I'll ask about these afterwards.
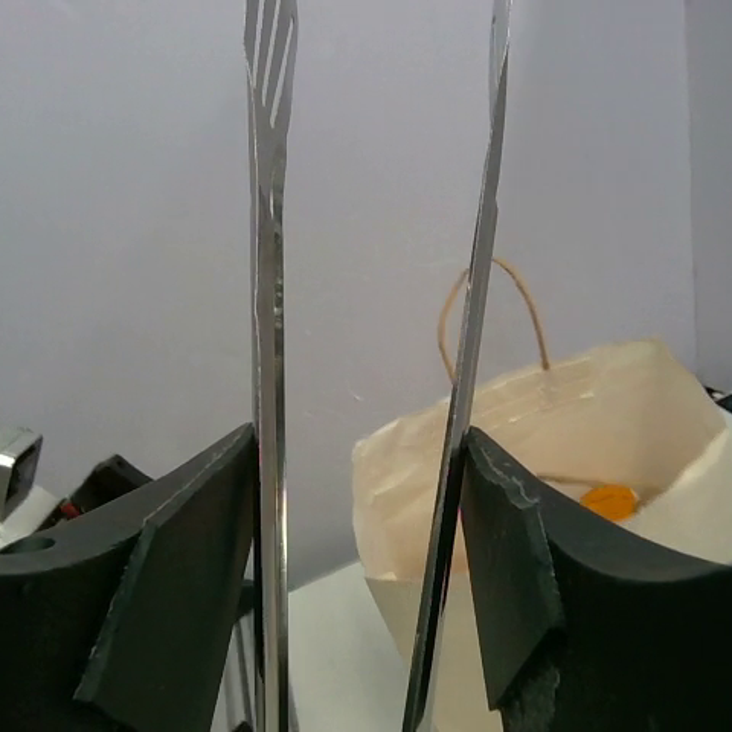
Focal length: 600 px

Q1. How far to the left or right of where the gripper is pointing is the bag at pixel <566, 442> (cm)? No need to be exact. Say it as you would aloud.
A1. sixteen centimetres to the right

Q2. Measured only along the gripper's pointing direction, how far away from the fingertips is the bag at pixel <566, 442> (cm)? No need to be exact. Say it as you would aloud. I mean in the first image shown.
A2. twenty centimetres

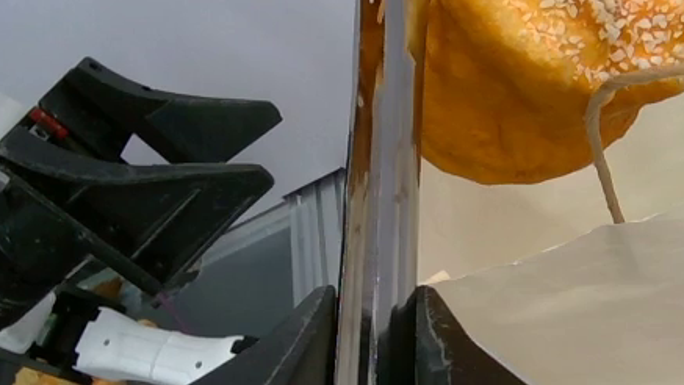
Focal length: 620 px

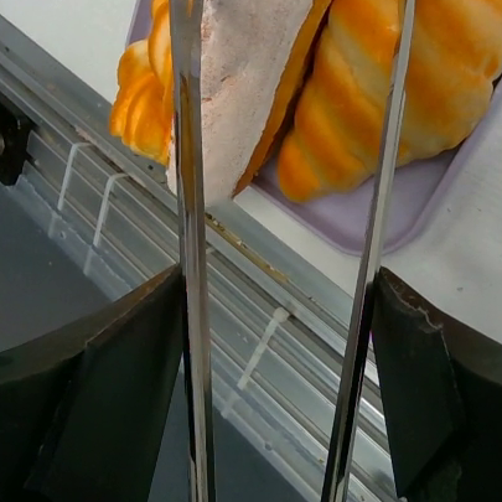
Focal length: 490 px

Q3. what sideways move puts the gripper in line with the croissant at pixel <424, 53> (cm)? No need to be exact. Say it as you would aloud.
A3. five centimetres to the right

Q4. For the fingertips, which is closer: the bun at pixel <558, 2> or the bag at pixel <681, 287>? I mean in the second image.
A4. the bun

